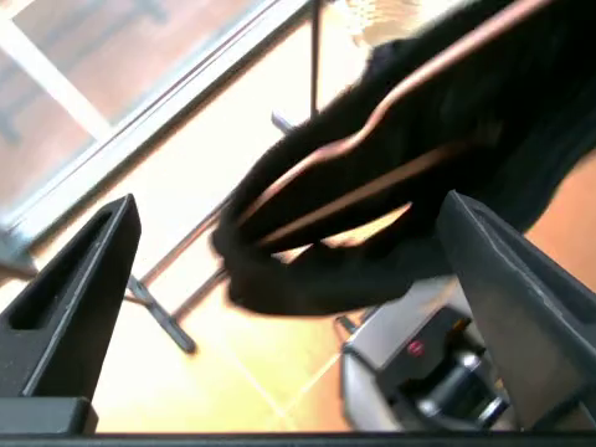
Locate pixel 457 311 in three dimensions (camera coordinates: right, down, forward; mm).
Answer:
(426, 236, 1120)

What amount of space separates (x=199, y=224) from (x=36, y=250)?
1.862 feet

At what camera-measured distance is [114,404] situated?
3.839 ft

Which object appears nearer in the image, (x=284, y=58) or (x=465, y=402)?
(x=465, y=402)

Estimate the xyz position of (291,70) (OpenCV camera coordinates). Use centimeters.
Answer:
(-2.6, -56.4, 149.2)

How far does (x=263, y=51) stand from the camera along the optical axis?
151.8 cm

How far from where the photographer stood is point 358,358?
1.08 metres

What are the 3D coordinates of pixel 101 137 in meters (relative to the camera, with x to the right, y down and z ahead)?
(-0.665, -0.292, 1.318)

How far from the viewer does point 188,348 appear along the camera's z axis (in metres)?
1.20

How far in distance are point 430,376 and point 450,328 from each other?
0.455 feet

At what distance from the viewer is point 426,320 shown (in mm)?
1109

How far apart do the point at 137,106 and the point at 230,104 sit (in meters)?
0.33

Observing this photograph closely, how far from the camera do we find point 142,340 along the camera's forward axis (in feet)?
3.99

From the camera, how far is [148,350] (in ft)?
3.97

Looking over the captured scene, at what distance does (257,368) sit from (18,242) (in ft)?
2.87

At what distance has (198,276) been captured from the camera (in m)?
1.27

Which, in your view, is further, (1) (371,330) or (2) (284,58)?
(2) (284,58)

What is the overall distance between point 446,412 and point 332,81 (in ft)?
3.61

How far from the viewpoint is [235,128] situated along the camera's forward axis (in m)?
1.42

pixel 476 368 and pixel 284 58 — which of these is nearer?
pixel 476 368

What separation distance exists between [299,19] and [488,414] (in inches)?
56.50
